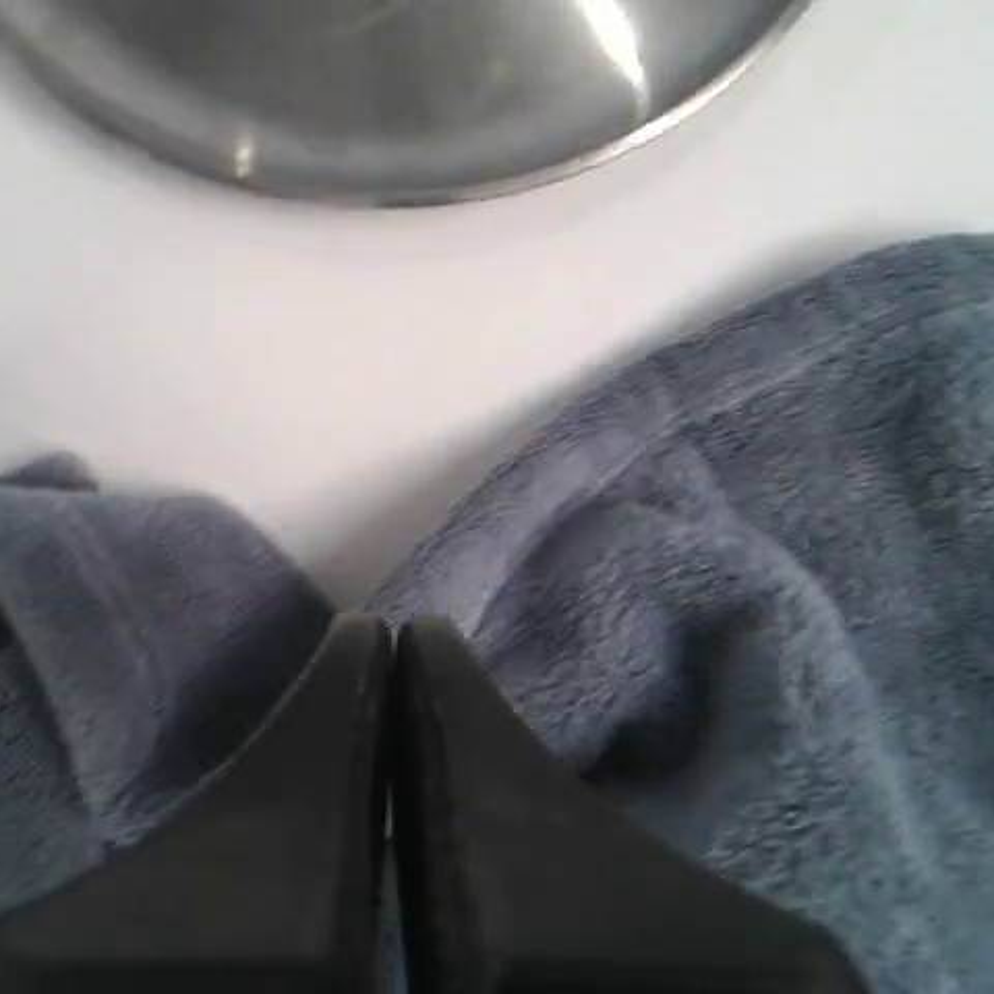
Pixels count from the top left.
> Up or down, in the image from the gripper's camera, to point the fingers at the plate seen at [382, 81]?
up
> Determine the left-right offset of the towel seen at [756, 560] from the fingertips. Roughly is fine.
right 0.08 metres
> After going 0.19 metres forward, am I still short of the towel seen at [756, 560]? Reply YES or NO.
NO
> If the end effector travels 0.4 metres straight along where it's pointed, does it stop short of the plate seen at [382, 81]? Reply YES or NO.
NO
